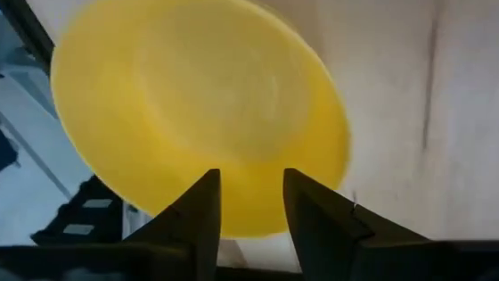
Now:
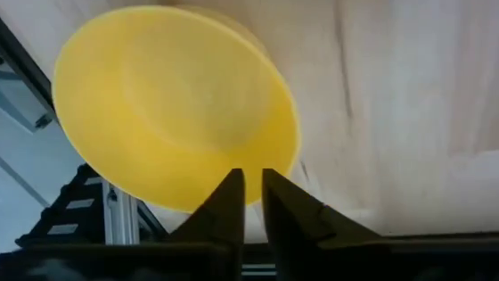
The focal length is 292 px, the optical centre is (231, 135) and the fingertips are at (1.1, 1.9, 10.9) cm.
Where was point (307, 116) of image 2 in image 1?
[369, 144]
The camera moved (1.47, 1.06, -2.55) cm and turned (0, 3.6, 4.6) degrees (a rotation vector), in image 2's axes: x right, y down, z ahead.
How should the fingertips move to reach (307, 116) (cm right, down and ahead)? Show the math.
In image 1: (369, 144)
Lens distortion: small
Without the rotation = (369, 144) rotated by (0, -3.6, -4.6) degrees = (347, 134)
Disparity in x = 347 - 307 = 40 px
Pixels from centre = 347 - 231 = 116 px
Depth = (focal length × move right - pixels from centre × move ahead) / disparity = (292 × 1.47 - 116 × (-2.55)) / 40 = (429.24 - (-295.8)) / 40 = 725.04 / 40 = 18.1 cm
Right of the camera = (x - centre x) × depth / focal length = (307 - 231) × 18.1 / 292 = 4.7 cm
Down from the camera = (y - centre y) × depth / focal length = (116 - 135) × 18.1 / 292 = -1.2 cm
Offset = (right, down, depth) - fingertips = (4.7, -1.2, 18.1) - (1.1, 1.9, 10.9) = (3.6, -3.1, 7.2) cm
Would the fingertips close on that exact spot? no
